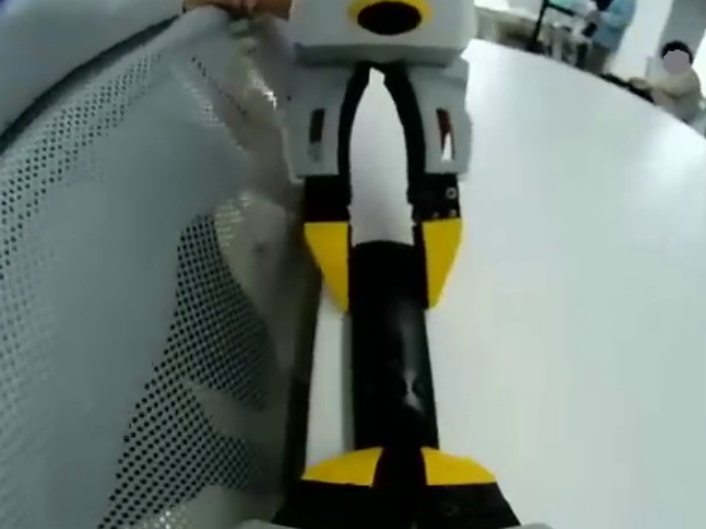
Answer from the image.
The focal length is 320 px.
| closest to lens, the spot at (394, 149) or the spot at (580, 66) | the spot at (394, 149) |
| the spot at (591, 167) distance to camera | 25.7 centimetres |
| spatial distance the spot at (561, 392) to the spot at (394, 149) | 22.1 centimetres |
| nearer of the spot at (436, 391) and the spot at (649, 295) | the spot at (436, 391) |
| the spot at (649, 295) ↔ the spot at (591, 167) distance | 15.9 centimetres |
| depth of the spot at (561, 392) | 13.4 centimetres |
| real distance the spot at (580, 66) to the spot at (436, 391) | 244.8 centimetres |
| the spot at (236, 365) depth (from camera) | 16.7 centimetres |
